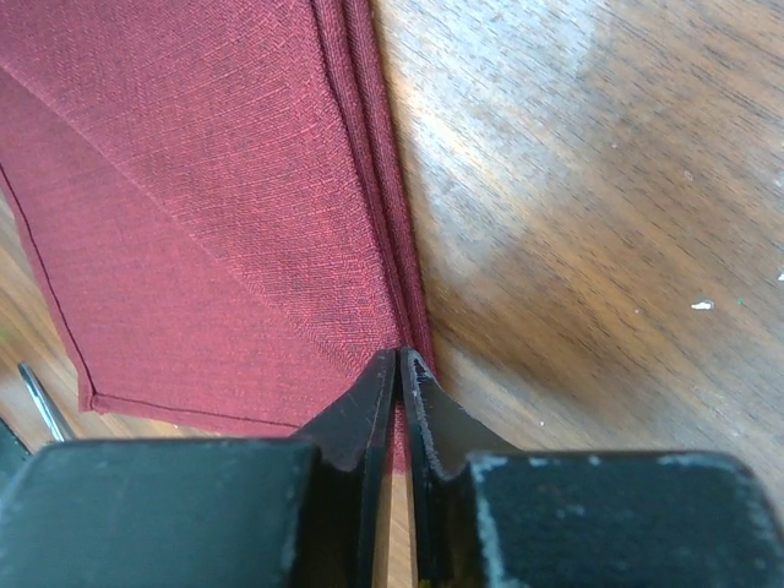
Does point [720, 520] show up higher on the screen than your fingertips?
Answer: No.
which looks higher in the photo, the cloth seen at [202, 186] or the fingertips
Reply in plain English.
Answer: In the photo, the cloth seen at [202, 186] appears higher than the fingertips.
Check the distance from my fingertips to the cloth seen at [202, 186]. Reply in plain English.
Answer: About 10.3 cm from the cloth.
